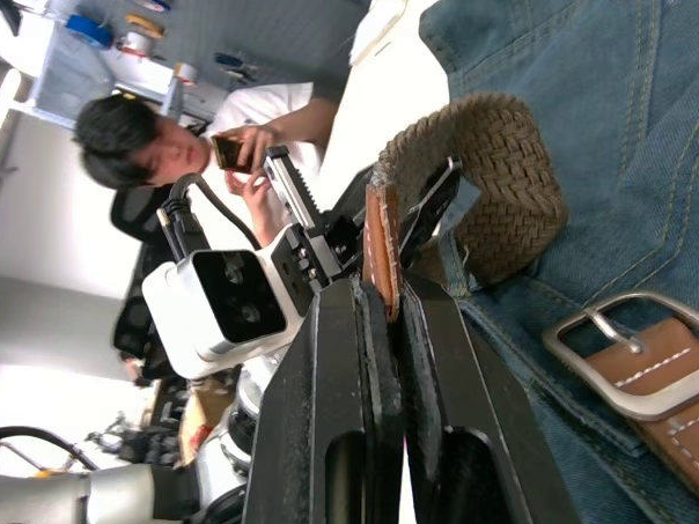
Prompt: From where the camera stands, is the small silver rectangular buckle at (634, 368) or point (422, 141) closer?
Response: Point (422, 141)

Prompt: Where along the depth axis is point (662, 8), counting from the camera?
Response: 20 cm

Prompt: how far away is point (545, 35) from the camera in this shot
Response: 28 cm

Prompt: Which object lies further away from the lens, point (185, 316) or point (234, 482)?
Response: Point (234, 482)

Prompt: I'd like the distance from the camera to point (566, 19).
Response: 26 cm

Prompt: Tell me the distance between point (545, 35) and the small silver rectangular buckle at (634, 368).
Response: 23 cm

